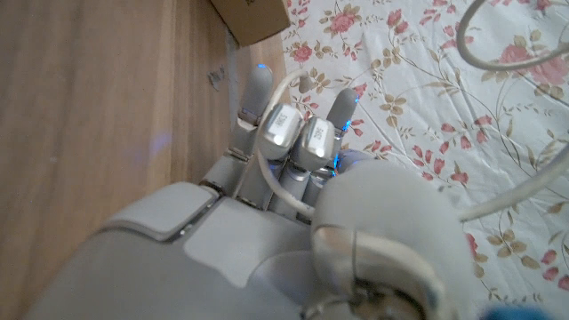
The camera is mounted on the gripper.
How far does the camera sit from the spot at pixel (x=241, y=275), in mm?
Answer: 59 millimeters.
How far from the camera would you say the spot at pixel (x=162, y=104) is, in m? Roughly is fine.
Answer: 0.12 meters.
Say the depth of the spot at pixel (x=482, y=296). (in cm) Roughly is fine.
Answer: 32 centimeters.
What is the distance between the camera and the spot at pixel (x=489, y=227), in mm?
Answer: 337 millimeters.
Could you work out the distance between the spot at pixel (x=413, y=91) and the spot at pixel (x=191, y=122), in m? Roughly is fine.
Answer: 0.45 meters.
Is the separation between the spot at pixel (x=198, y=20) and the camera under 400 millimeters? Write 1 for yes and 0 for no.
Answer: 1
